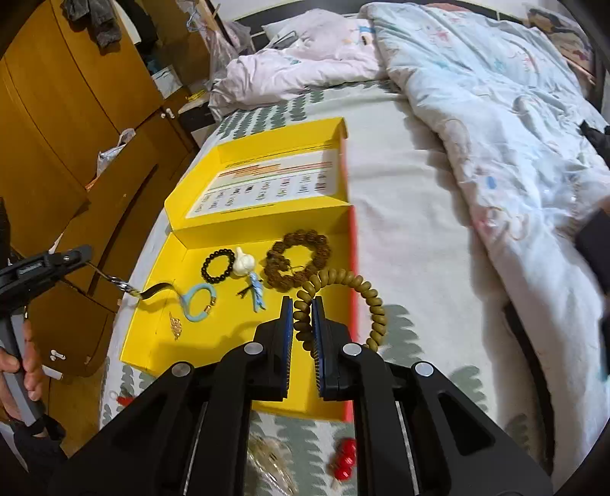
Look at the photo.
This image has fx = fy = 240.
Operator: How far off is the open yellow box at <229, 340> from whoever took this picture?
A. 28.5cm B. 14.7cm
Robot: A. 28.5cm
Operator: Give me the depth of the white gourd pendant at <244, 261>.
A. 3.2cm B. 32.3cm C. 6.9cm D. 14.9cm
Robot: B. 32.3cm
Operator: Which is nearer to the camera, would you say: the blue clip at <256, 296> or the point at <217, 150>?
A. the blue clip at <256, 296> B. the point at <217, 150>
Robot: A. the blue clip at <256, 296>
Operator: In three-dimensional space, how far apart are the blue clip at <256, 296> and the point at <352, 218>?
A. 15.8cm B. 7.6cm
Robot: A. 15.8cm
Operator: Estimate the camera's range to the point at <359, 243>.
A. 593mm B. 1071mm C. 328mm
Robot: C. 328mm
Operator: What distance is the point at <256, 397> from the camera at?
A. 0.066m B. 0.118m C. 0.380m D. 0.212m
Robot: A. 0.066m
